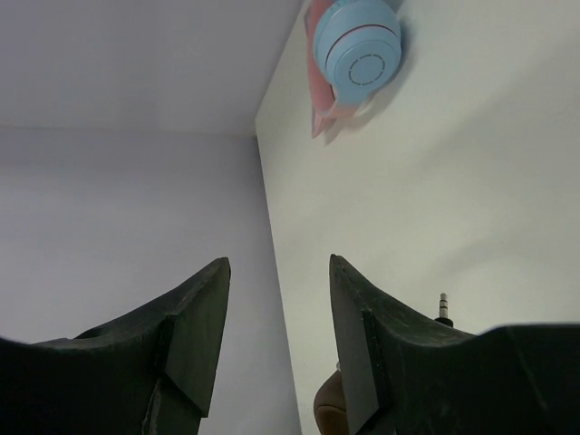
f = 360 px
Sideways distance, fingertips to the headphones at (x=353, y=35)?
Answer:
5.8 centimetres right
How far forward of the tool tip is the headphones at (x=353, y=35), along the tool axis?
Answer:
22.7 centimetres
